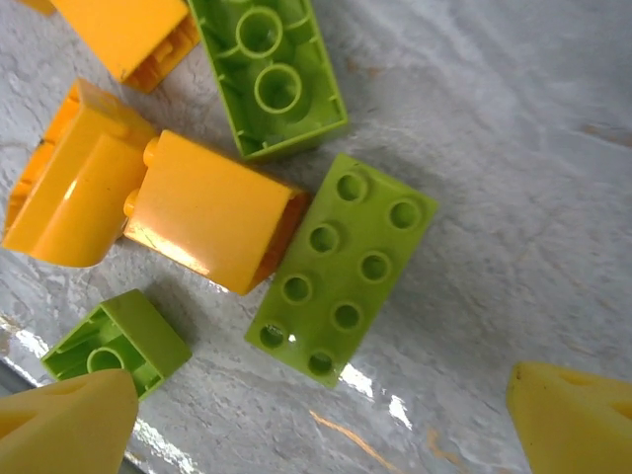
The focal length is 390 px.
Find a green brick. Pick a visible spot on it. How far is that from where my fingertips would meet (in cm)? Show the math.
Where the fingertips would meet: at (321, 383), depth ~ 9.3 cm
Green brick: at (365, 222), depth ~ 10.8 cm
Ahead = object depth - fingertip depth = 10.8 - 9.3 = 1.5 cm
Right of the fingertips ~ 1.2 cm
Down from the fingertips ~ -4.0 cm
Distance = sqrt(ahead**2 + right**2 + down**2) = sqrt(1.5**2 + 1.2**2 + (-4.0)**2) = 4.4 cm
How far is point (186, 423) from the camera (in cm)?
14.5
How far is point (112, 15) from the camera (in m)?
0.116
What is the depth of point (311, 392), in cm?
13.7
